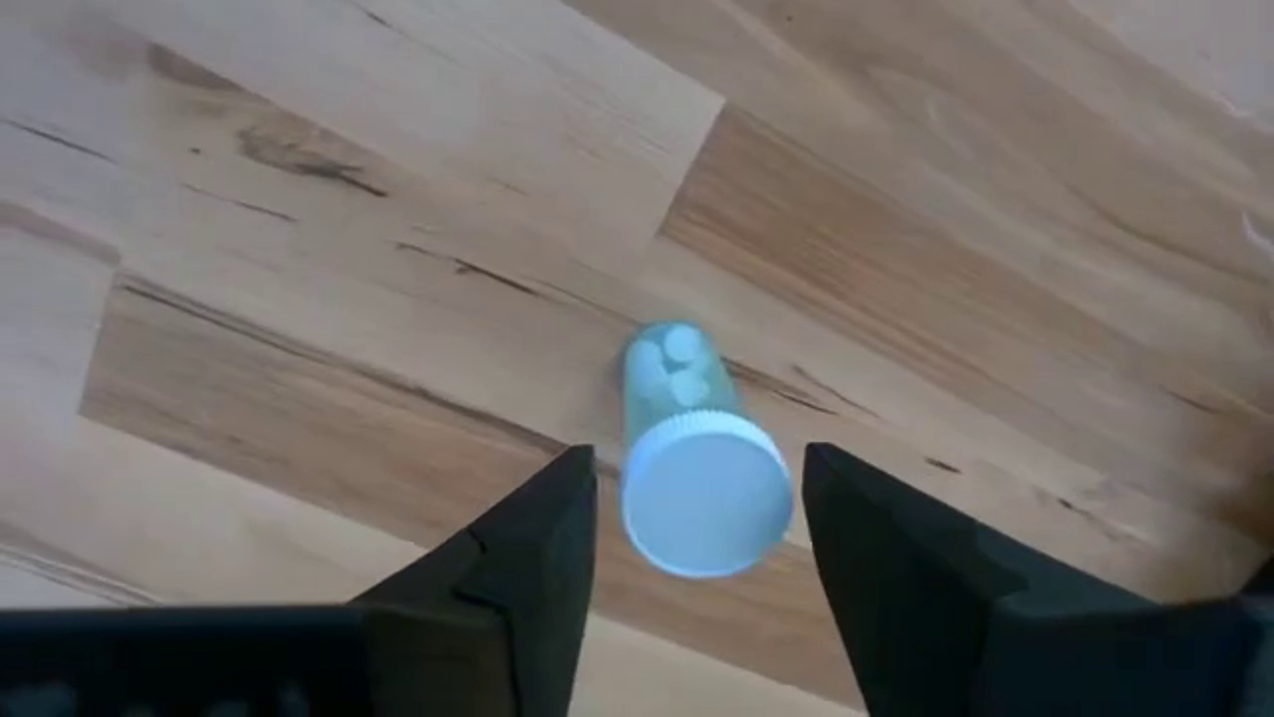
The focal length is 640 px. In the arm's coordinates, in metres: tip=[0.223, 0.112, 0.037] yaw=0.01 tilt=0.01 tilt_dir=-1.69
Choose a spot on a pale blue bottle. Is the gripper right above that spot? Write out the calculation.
Pale blue bottle: pixel (693, 463)
Going straight down, the gripper lands at: (711, 469)
Error right in the picture: about -0.004 m
Error up in the picture: about 0.009 m
Picture right, in the arm's axes = (cos(yaw), sin(yaw)) = (cos(0.01), sin(0.01)) = (1.000, 0.010)
Picture up, in the arm's axes = (-sin(yaw), cos(yaw)) = (-0.010, 1.000)
Move = error right * picture right + error up * picture up = -0.004 * (1.000, 0.010) + 0.009 * (-0.010, 1.000) = (-0.004, 0.009) m
Goal = tip + move = (0.223, 0.112) + (-0.004, 0.009) = (0.219, 0.121) m
Distance to move = sqrt((-0.004)^2 + 0.009^2) = 0.010 m
Lined up (within 0.02 m)? 0.010 < 0.02, so yes
